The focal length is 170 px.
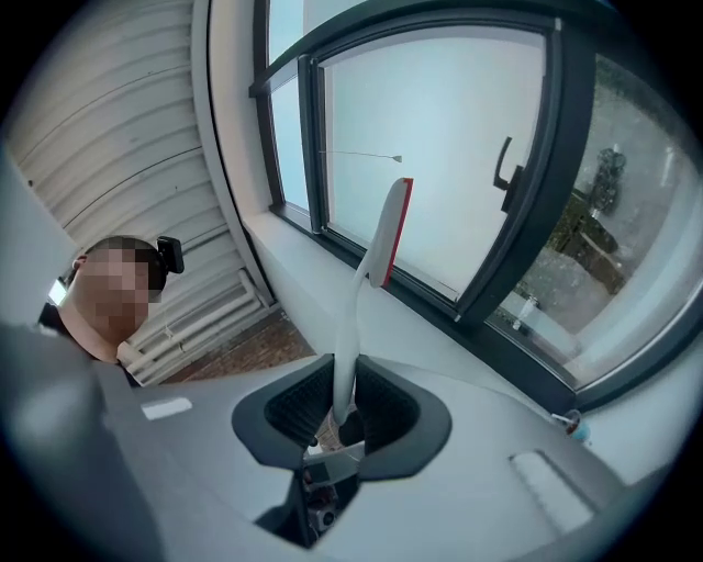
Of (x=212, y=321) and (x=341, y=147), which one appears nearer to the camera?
(x=341, y=147)

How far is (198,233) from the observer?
1.08 meters

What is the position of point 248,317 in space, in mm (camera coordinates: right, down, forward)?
(-1010, 420, 1511)

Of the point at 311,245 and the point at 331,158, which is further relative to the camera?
the point at 311,245

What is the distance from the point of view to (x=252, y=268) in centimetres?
145.4

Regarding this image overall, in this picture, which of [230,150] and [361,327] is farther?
[230,150]

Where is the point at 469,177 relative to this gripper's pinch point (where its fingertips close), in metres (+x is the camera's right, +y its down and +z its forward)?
(0.329, -0.317, 0.232)

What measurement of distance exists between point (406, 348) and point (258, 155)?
1.44m

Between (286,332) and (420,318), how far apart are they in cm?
152.0

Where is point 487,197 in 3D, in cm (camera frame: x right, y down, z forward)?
(36.2, -20.8, 32.8)

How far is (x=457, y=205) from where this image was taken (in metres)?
0.40

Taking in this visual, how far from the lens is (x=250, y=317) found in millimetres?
1557

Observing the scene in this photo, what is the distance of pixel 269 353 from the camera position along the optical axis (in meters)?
1.46

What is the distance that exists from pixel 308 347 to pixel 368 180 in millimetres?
1553

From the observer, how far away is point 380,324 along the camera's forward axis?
55.2 cm

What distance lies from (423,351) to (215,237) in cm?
169.6

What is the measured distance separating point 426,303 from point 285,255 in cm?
71.6

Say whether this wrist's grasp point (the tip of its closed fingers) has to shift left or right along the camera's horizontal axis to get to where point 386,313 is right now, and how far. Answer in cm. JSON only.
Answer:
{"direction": "right", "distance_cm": 14.6}

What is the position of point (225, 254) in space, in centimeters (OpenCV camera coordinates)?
(-114.9, -21.4, 133.9)

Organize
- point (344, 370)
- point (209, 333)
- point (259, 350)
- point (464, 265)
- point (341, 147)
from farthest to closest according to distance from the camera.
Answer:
1. point (259, 350)
2. point (209, 333)
3. point (341, 147)
4. point (464, 265)
5. point (344, 370)

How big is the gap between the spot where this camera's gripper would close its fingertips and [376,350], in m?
0.43

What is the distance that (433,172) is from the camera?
407 millimetres

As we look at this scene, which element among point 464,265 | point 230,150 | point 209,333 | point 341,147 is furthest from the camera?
point 209,333

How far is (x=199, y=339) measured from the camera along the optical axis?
1.14 metres

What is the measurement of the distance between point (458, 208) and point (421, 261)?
0.805 ft

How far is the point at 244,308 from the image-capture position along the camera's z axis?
1499 mm

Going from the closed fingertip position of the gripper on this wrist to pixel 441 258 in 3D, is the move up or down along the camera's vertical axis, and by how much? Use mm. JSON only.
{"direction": "up", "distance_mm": 117}
